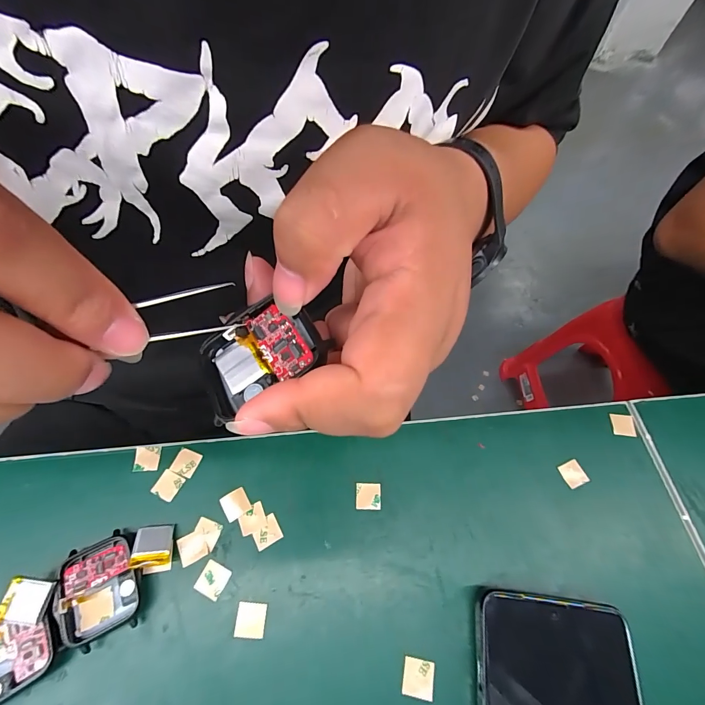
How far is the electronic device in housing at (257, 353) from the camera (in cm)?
12.8
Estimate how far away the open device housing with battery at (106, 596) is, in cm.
19.1
